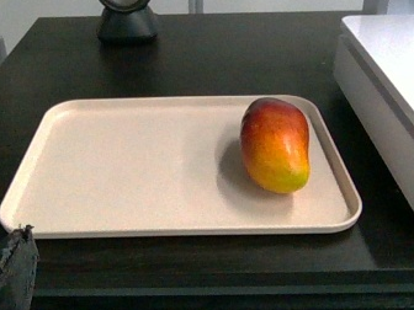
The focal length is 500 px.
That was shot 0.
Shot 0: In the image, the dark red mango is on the right.
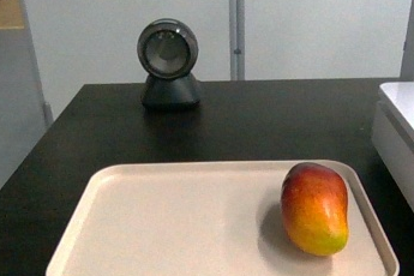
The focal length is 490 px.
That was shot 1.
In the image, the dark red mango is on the right.
